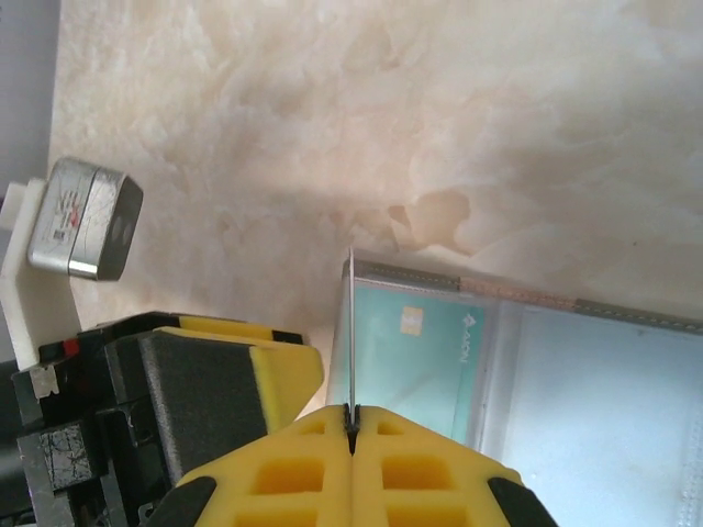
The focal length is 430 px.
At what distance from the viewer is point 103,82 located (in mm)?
408

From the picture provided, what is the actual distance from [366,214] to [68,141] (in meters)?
0.420

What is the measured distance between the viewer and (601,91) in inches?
5.75

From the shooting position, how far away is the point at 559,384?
0.469 ft

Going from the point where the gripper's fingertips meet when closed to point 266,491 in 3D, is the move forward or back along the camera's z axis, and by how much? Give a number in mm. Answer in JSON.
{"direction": "back", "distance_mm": 23}

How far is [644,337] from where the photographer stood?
0.128 metres

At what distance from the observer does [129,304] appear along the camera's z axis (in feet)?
1.189

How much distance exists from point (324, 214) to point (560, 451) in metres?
0.147

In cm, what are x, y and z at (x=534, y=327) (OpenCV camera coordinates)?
(6.3, 2.1, 14.9)

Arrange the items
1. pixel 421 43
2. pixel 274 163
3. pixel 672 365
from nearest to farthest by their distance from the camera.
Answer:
pixel 672 365
pixel 421 43
pixel 274 163

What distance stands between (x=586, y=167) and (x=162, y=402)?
163 millimetres

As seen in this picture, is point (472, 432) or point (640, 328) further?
point (472, 432)

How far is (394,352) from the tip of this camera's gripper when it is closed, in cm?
9.4

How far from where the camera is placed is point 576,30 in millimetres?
151

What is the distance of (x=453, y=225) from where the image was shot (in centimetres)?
17.9

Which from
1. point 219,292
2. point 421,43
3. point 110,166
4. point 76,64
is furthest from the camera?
point 76,64

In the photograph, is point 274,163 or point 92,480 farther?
point 274,163

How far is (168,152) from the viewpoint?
32.8 centimetres

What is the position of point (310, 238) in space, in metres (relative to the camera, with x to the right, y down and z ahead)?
(-0.022, -0.016, 0.231)

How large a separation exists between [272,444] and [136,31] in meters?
0.413

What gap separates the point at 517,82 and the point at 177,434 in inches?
6.87

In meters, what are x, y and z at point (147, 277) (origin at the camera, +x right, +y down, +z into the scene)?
(-0.163, 0.007, 0.343)

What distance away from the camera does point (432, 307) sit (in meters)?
0.176

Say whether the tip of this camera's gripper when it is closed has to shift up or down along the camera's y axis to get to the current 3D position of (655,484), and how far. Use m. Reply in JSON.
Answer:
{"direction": "down", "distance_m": 0.029}

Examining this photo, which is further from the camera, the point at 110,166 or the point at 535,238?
the point at 110,166

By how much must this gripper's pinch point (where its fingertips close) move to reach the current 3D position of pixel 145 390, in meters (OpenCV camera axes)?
(-0.068, 0.005, 0.047)

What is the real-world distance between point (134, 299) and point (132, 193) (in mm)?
228
